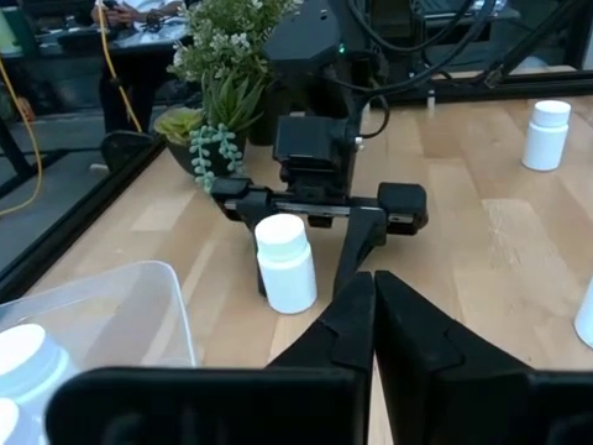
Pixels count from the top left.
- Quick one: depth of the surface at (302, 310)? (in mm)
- Close to 317 mm.
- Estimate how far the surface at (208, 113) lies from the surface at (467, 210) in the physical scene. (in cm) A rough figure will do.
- They're about 31 cm apart.
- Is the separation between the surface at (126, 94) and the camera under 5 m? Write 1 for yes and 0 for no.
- 1
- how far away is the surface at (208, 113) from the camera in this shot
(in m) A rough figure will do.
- Around 0.48 m.
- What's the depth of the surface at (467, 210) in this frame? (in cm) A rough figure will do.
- 40 cm or so.
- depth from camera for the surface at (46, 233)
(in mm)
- I'd say 433 mm.
